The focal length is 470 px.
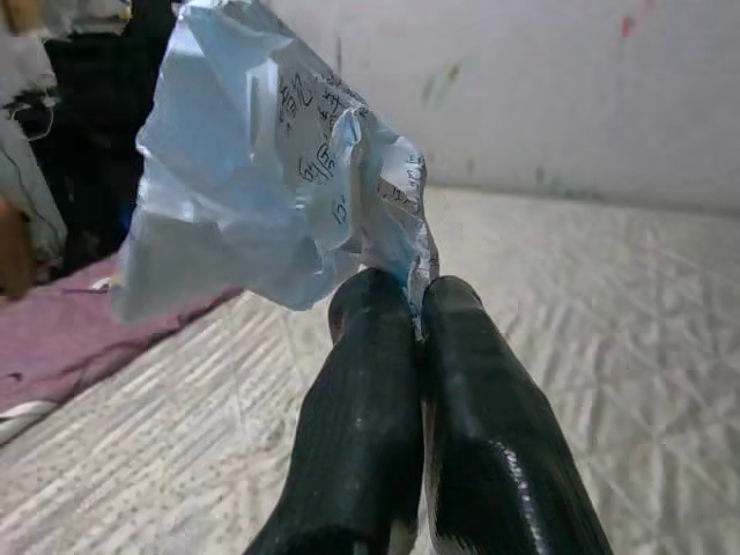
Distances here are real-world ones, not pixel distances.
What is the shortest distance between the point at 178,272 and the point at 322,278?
3.0 cm

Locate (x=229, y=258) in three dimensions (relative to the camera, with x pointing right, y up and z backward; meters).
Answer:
(-0.030, 0.003, -0.100)

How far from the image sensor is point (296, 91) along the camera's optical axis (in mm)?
99

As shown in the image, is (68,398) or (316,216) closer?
(316,216)

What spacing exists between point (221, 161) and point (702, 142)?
115.6 centimetres

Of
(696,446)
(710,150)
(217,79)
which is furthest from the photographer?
(710,150)

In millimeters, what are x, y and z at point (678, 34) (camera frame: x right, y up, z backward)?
(598, 466, -913)

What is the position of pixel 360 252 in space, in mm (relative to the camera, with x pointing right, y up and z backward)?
(-2, 5, -102)

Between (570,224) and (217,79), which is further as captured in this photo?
(570,224)

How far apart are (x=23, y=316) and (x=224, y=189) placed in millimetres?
1015

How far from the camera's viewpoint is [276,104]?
96 mm

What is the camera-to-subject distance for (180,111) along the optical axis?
0.315ft

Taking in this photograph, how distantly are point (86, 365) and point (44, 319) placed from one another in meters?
0.217

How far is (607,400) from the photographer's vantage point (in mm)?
594

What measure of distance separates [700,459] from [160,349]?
765 millimetres

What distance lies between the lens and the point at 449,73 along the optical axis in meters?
1.181

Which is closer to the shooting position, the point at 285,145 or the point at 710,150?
the point at 285,145

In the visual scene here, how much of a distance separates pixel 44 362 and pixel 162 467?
0.335 m

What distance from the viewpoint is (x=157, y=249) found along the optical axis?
9.3 centimetres

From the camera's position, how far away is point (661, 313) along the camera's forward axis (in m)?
0.734

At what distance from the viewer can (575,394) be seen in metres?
0.608

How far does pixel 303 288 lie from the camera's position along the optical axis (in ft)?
0.354

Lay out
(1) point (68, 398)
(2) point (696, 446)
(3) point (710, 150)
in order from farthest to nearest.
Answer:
(3) point (710, 150) → (1) point (68, 398) → (2) point (696, 446)
